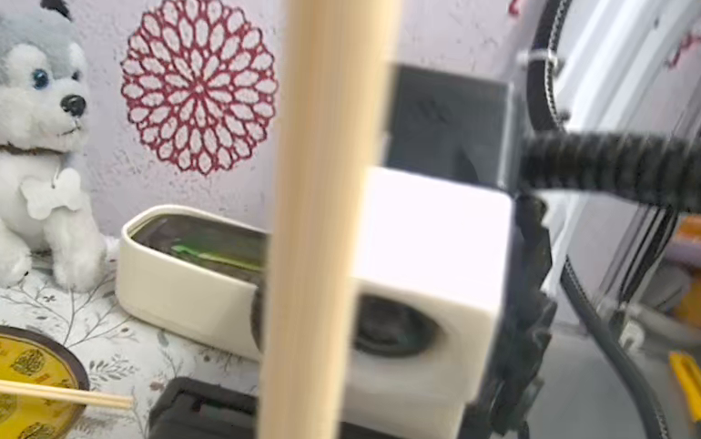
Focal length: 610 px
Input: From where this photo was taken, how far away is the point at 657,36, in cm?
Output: 30.1 cm
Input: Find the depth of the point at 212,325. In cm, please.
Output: 50.6 cm
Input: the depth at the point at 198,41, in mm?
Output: 646 mm
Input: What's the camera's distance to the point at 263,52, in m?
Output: 0.651 m
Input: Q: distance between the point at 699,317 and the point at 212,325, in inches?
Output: 23.8 in
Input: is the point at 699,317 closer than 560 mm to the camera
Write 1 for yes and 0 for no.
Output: 0
